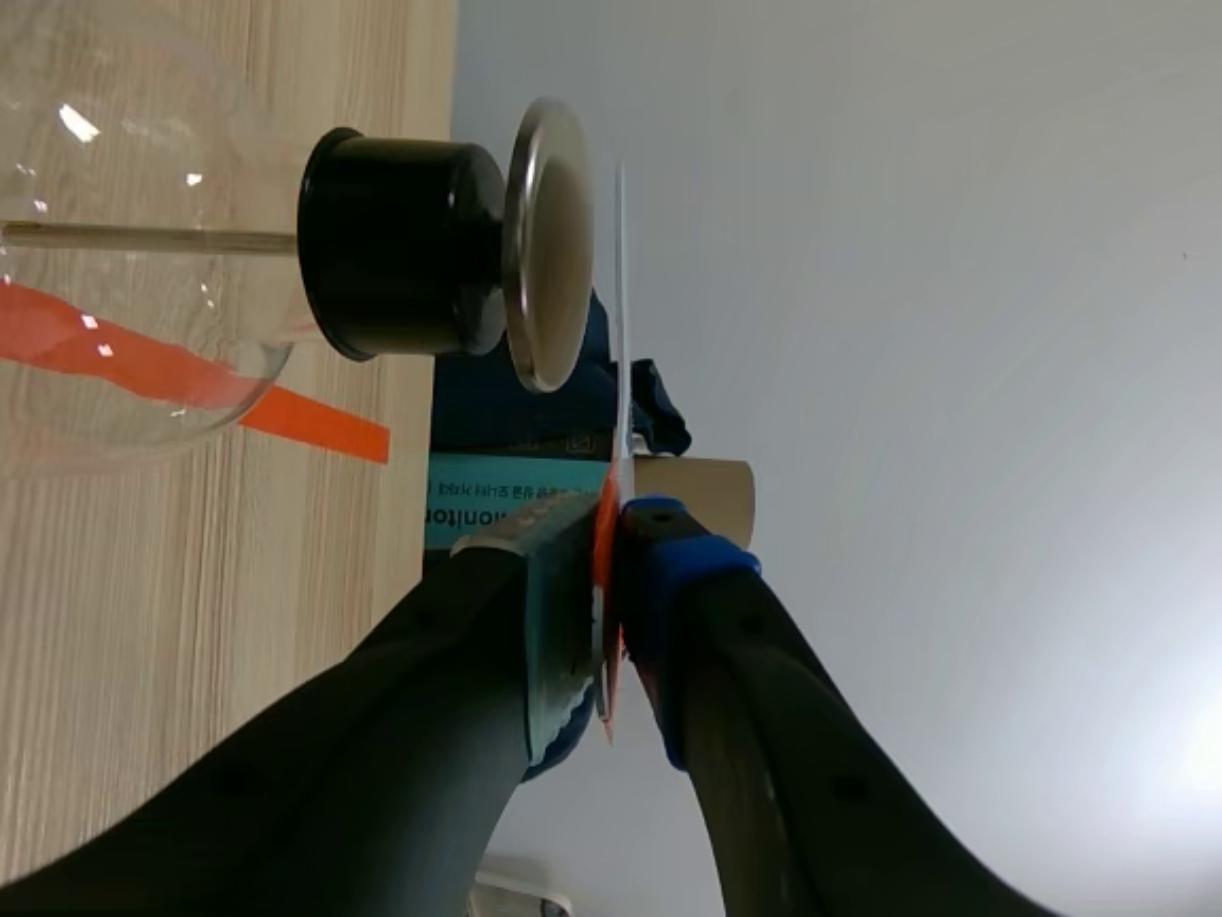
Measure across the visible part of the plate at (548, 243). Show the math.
Physical size ≈ 4.7 cm
Opposite edges: (548, 98), (548, 391)
Size in the image = 391 - 98 = 293 px
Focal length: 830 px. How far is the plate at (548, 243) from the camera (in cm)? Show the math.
Distance = focal length × physical size / size in the image = 830 × 4.7 / 293 = 13.3 cm
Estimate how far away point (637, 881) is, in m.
1.983
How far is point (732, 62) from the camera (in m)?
0.845
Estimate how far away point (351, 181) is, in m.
0.133
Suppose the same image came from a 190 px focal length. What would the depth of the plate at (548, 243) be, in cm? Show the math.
Distance = focal length × physical size / size in the image = 190 × 4.7 / 293 = 3.0 cm
